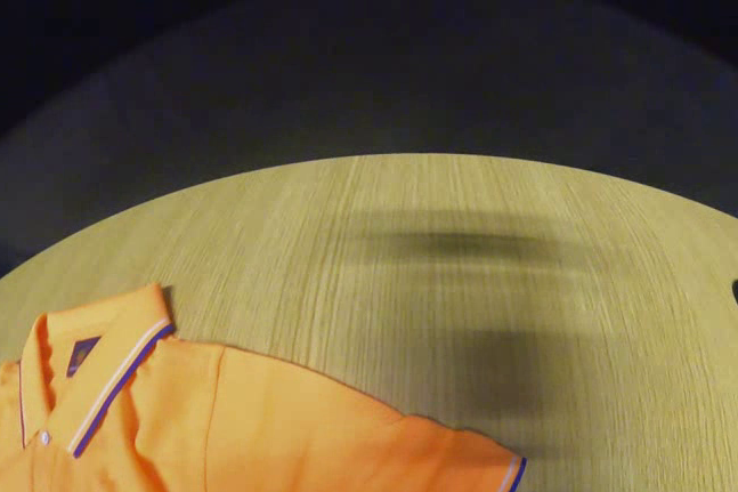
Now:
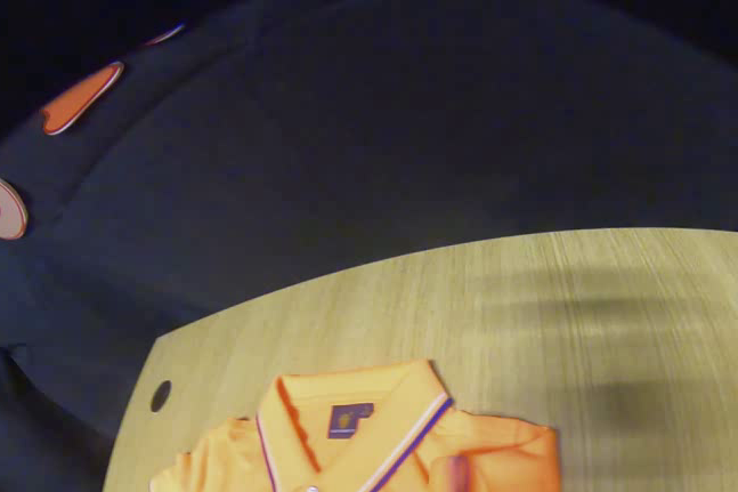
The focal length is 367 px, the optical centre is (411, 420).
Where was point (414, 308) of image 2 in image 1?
[176, 231]
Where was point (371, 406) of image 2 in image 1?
[98, 340]
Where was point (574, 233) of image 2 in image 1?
[381, 153]
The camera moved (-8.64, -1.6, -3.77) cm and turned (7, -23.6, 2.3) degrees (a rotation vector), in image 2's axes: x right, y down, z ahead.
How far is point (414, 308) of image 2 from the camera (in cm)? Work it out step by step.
In image 1: (176, 231)
Lens distortion: too large to triangulate
Depth ≈ 30.5 cm
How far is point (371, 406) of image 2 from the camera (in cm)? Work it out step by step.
In image 1: (98, 340)
Lens distortion: too large to triangulate
Depth ≈ 27.5 cm
